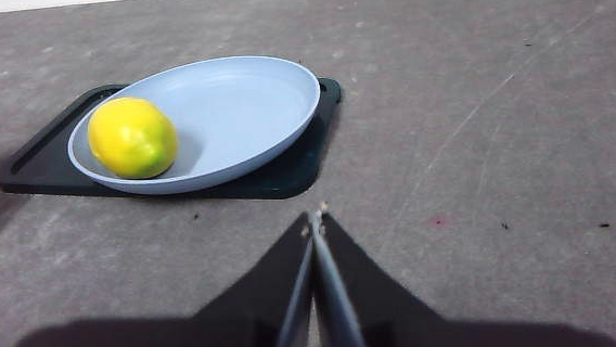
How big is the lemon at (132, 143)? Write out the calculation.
True span ~ 5.8 cm
Edges: (132, 98), (132, 178)
Span in pixels = 178 - 98 = 80 px
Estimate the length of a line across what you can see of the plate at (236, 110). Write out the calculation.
True span ~ 18.9 cm
Edges: (71, 160), (319, 92)
Span in pixels = sqrt((319 - 71)**2 + (160 - 92)**2) = 257 px
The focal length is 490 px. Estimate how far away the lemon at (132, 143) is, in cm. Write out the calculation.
Distance from the camera = focal length * true span / span in pixels = 490 * 5.8 / 80 = 35.5 cm
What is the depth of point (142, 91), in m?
0.450
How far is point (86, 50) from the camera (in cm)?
65.0
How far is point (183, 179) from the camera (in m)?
0.314
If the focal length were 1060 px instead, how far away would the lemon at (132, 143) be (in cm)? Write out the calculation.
Distance from the camera = focal length * true span / span in pixels = 1060 * 5.8 / 80 = 76.8 cm
